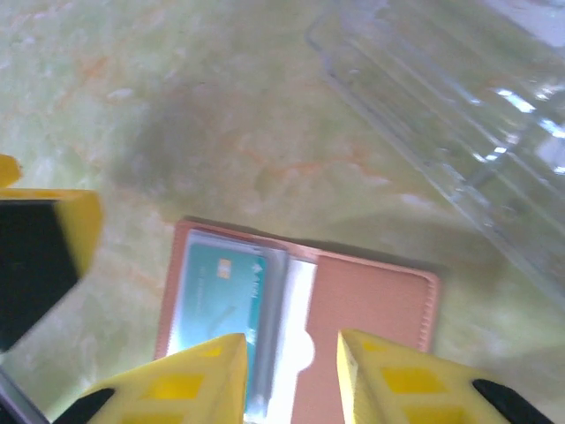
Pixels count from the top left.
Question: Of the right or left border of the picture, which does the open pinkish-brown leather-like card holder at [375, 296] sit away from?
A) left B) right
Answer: A) left

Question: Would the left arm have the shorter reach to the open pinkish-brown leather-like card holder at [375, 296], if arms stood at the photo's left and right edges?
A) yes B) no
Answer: B) no

